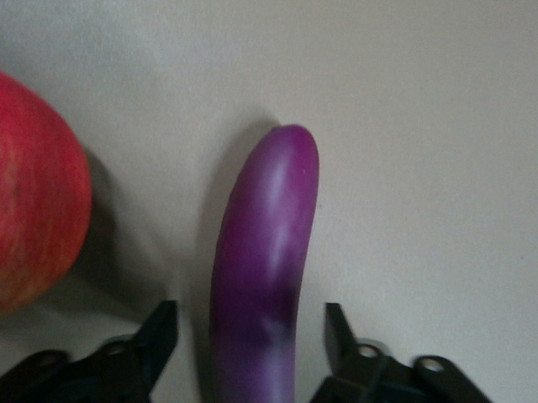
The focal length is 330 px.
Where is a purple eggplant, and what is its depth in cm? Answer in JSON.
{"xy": [262, 245], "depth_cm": 12.6}
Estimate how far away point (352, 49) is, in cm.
16.3
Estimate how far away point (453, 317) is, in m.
0.21
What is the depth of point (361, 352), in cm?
11.1
